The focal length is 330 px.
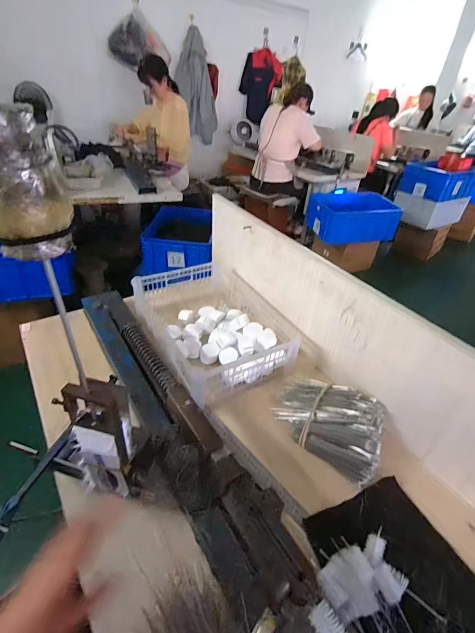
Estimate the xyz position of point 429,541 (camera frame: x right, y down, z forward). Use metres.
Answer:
(0.299, 0.352, 0.516)

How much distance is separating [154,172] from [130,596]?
2163 mm

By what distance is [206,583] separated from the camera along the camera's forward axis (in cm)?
46.0

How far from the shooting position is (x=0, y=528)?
433mm

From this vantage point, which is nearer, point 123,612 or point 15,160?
point 15,160

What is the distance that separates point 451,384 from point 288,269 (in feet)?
1.372

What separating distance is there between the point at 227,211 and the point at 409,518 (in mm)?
818

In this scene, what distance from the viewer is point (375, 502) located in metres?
0.567

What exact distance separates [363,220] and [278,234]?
2043mm

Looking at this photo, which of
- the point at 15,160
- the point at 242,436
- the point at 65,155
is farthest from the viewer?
the point at 65,155

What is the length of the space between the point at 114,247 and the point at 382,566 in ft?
8.686

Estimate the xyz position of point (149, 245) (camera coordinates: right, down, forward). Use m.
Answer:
(-0.538, -0.440, 2.032)

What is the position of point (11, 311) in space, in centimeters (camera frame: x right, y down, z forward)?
(-106.7, -2.6, 155.8)

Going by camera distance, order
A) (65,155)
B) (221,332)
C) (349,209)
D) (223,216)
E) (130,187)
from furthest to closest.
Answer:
(349,209), (65,155), (130,187), (223,216), (221,332)

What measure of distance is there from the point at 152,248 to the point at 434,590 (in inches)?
76.19

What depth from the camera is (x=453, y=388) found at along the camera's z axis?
561 mm

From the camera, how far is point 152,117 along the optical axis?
2.361 meters

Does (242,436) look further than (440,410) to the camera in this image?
Yes

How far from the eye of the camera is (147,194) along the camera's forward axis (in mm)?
1910

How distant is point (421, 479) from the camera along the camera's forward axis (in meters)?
0.628

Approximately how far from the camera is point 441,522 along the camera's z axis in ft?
1.892

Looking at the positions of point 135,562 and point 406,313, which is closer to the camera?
point 135,562

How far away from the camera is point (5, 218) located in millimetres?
243
